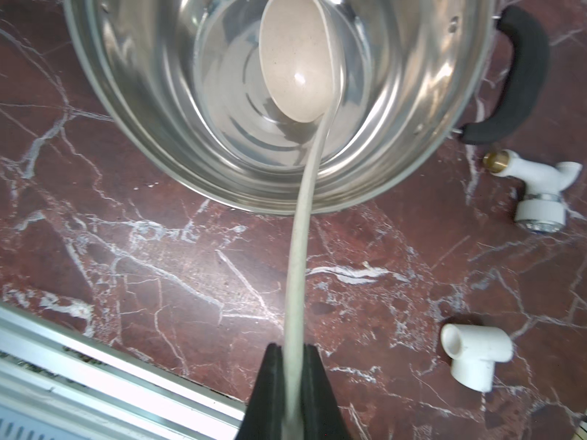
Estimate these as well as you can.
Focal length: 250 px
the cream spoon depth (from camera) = 20.3 cm.
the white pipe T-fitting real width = 6.4 cm.
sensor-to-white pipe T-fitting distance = 26.7 cm.
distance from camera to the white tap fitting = 27.6 cm.
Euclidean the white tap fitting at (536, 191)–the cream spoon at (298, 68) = 29.1 cm.
